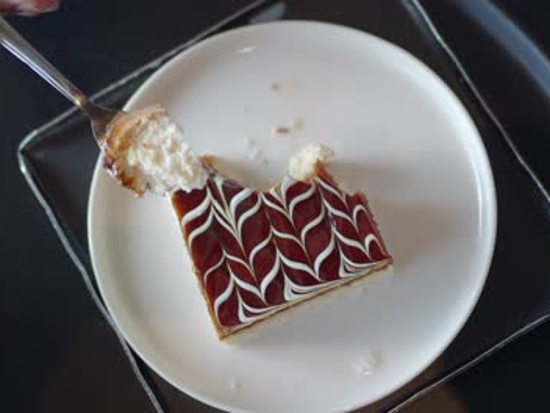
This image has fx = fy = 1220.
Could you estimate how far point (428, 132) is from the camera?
58.6 cm.

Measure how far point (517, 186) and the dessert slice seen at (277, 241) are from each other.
11.9 cm.

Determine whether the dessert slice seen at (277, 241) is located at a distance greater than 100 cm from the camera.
No.

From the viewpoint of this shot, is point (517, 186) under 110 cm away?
Yes.

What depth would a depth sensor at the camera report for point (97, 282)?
56.8 cm.

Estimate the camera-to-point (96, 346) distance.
57.0 cm.

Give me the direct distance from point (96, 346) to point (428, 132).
18.6 cm.

